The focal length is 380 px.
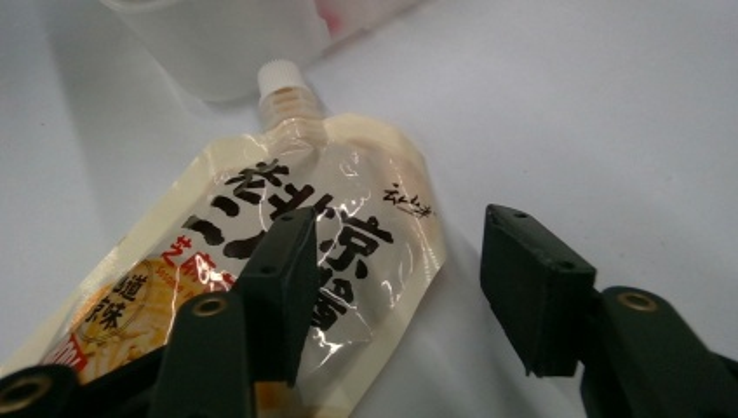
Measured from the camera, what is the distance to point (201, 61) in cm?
13.4

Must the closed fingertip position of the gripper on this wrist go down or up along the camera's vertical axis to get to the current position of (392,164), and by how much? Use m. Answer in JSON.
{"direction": "up", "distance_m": 0.021}

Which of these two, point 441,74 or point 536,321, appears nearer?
point 536,321

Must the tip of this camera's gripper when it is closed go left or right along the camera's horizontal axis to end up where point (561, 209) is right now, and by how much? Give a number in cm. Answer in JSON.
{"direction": "right", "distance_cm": 5.0}

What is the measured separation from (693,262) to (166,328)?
0.141 meters

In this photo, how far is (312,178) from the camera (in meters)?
0.121

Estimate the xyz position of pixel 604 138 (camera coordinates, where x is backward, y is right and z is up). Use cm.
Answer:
(-12.4, 7.8, 2.3)

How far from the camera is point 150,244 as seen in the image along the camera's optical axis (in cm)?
11.5

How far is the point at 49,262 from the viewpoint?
13.5cm

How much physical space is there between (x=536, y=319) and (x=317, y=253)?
5.8 cm

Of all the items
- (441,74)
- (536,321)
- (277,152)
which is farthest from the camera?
(441,74)

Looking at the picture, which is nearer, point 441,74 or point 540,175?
point 540,175

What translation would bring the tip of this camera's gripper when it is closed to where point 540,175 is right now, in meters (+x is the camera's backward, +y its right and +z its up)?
(-0.009, 0.046, 0.017)

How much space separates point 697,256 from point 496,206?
0.199 ft

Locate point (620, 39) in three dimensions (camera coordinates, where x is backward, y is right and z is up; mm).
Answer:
(-145, 97, 65)

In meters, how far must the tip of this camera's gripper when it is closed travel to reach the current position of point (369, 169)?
0.022

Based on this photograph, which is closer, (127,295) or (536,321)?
(536,321)

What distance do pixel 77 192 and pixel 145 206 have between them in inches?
1.36

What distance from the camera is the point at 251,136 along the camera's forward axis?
0.134 meters

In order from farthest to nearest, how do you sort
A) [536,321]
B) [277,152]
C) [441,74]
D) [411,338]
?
[441,74] → [277,152] → [411,338] → [536,321]

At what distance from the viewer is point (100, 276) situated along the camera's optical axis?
11.7 centimetres

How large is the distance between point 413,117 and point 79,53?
186mm

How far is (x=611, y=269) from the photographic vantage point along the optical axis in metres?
0.103

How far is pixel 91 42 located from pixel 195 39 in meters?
0.124

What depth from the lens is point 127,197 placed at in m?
0.144

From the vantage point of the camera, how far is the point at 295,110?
0.132 meters

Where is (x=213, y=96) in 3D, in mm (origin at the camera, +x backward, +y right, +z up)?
(-151, -62, 45)
